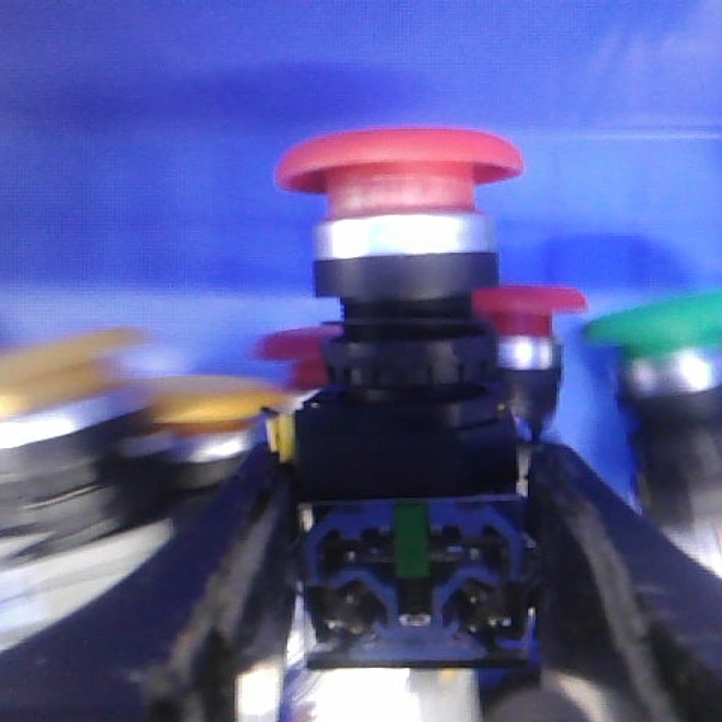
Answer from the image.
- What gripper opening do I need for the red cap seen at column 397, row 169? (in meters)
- 0.011m.
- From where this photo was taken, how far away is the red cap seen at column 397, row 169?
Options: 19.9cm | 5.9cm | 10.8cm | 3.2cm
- 10.8cm
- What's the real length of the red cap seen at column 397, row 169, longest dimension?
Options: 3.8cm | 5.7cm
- 3.8cm
